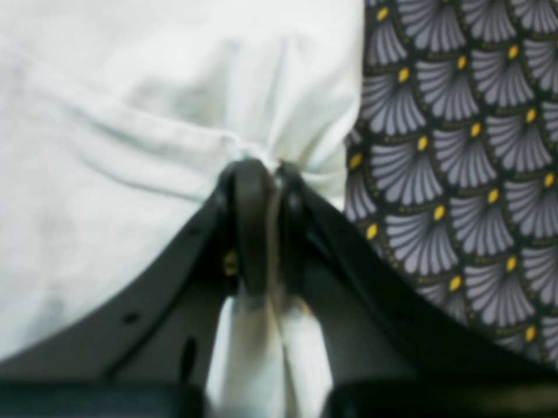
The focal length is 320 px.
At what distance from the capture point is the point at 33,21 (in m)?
0.119

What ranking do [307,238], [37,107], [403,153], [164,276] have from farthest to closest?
[403,153] > [37,107] > [307,238] > [164,276]

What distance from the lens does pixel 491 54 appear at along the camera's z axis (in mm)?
168

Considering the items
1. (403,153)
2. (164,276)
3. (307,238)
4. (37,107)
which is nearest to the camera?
(164,276)

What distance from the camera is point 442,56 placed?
0.535 ft

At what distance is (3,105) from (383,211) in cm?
16.5

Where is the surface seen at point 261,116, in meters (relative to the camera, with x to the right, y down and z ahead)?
(-0.007, -0.036, 0.124)

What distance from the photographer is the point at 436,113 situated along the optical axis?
6.35 inches

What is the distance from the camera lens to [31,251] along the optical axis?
0.118 meters

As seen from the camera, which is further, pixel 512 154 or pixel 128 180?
pixel 512 154

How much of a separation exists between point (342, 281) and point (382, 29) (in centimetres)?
14.1

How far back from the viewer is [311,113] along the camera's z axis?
0.125m

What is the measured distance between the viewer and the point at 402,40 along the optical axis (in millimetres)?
160

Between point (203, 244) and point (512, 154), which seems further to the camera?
point (512, 154)

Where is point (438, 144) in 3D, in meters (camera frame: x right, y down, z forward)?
(0.079, -0.032, 0.161)

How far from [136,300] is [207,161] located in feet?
0.237

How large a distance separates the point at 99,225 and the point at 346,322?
10.0cm

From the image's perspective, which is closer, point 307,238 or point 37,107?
point 307,238

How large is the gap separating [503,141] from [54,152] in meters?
0.210

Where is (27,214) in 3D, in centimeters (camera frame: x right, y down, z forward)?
(-9.7, 0.2, 11.9)

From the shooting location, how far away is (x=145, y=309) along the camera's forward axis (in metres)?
0.059

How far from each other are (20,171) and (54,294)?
4.9 cm

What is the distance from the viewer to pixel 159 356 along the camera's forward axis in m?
0.056
